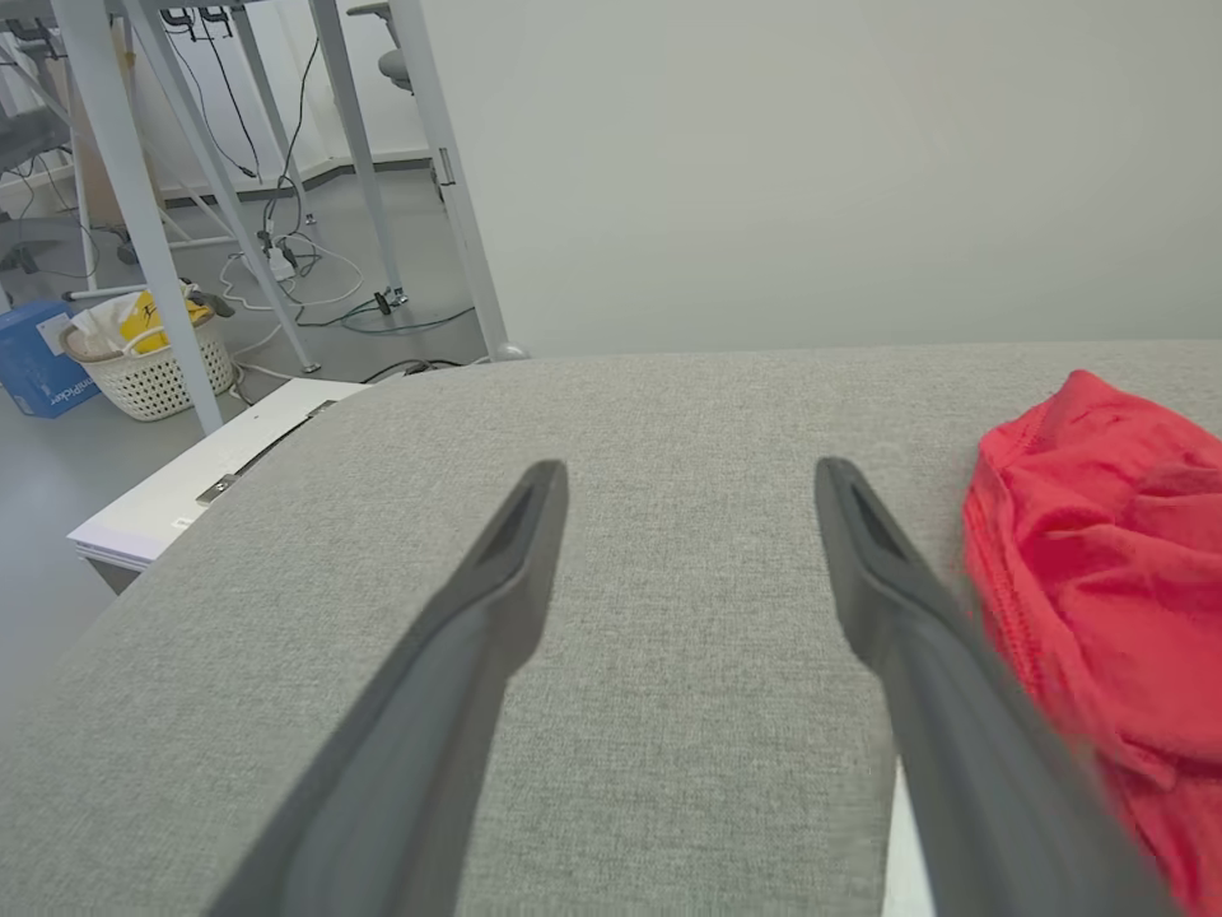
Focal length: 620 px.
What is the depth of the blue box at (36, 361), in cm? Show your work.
Real size ~ 22.2 cm
Edge pixels: (14, 308), (59, 413)
Size in the image = sqrt((59 - 14)**2 + (413 - 308)**2) = 114 px
Distance = focal length * real size / size in the image = 620 * 22.2 / 114 = 120.7 cm
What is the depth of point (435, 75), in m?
0.556
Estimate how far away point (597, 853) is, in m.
0.170
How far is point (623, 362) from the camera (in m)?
0.421
